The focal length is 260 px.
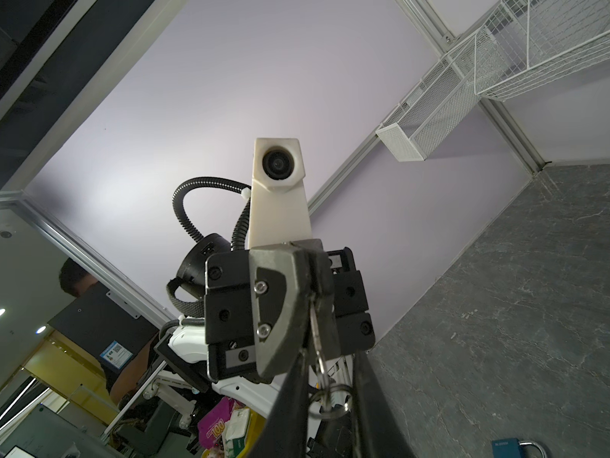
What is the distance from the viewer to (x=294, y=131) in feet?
2.222

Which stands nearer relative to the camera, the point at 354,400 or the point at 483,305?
the point at 354,400

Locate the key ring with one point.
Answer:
(326, 395)

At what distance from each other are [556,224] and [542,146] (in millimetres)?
263

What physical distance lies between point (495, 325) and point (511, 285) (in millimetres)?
90

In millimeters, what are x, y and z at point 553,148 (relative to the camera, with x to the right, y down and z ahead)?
(648, -196, 604)

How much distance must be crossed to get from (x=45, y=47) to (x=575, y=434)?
2.629m

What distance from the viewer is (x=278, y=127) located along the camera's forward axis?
67.7 cm

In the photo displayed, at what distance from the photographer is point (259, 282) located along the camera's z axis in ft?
0.476

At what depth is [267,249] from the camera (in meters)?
0.135

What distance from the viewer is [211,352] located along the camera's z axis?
0.509 feet

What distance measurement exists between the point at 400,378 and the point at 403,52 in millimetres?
755

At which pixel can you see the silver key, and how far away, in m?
(316, 323), 0.099 m

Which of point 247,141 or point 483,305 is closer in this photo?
point 483,305

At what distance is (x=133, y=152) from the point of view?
2.288 feet

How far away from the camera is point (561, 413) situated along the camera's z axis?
12.43 inches

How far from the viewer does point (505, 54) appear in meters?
0.505

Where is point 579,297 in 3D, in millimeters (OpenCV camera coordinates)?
(446, 104, 379)

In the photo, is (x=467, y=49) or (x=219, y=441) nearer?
(x=467, y=49)
